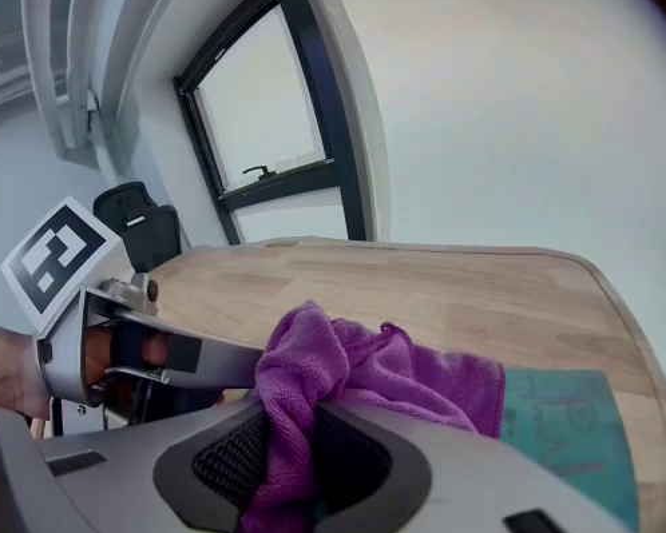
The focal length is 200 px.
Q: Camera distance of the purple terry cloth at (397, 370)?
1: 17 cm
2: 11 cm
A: 2
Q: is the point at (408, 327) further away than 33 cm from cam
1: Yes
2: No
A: 2
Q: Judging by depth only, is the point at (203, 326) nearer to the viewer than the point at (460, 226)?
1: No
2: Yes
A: 2
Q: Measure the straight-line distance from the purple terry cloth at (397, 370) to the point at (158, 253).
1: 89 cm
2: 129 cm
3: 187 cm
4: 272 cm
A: 2
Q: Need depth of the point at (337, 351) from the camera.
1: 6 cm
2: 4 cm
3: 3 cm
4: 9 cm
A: 4
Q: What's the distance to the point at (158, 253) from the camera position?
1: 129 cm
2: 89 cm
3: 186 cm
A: 2
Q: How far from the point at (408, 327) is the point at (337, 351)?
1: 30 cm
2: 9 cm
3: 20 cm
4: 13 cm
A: 4
